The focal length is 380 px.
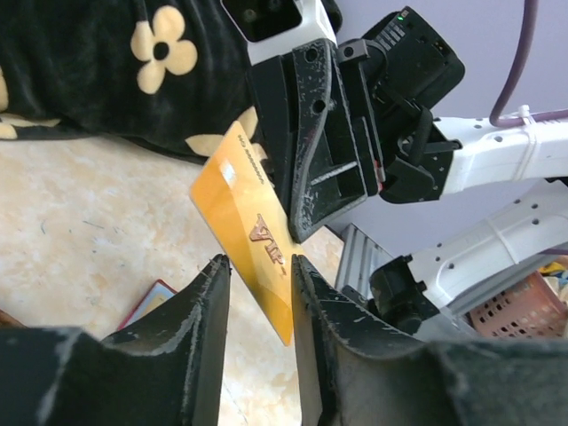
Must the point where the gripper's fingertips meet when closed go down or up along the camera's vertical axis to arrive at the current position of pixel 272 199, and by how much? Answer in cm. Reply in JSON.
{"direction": "up", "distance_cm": 2.6}

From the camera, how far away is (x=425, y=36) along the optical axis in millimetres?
277

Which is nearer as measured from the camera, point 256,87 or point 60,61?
point 256,87

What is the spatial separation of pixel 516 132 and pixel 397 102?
13.5 cm

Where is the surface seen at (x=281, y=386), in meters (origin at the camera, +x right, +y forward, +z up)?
(-0.003, 0.455, -0.206)

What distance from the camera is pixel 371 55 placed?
28.7 cm

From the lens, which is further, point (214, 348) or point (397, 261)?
point (397, 261)

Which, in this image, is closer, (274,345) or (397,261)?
(274,345)

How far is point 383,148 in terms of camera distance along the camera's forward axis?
0.336m

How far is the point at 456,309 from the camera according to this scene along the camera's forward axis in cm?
82.5

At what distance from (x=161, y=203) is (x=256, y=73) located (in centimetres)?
34.0

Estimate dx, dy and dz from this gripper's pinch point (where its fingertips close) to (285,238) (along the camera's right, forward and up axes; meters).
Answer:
(0.010, 0.031, 0.008)

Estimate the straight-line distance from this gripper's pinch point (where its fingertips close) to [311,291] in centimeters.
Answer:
4.7

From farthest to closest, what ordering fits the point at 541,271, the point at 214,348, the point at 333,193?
1. the point at 541,271
2. the point at 333,193
3. the point at 214,348

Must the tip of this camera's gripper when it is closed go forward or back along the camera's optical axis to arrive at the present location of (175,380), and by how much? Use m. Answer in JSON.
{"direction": "back", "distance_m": 0.101}

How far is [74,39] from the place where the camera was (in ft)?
1.387

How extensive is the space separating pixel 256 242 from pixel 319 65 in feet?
0.404

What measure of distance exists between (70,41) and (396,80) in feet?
1.199

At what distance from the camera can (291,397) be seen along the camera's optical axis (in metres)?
0.453

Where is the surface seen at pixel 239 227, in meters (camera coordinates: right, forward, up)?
(-0.017, 0.146, -0.006)

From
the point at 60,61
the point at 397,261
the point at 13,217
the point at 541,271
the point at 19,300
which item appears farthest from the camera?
the point at 541,271

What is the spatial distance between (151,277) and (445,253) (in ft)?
1.180

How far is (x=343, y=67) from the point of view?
24.3 centimetres

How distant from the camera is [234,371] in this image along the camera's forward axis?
1.403 feet

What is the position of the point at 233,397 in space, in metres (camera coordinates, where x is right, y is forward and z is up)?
(-0.054, 0.405, -0.197)

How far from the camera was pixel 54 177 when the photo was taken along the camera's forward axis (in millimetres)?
445

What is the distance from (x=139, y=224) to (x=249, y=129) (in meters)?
0.250
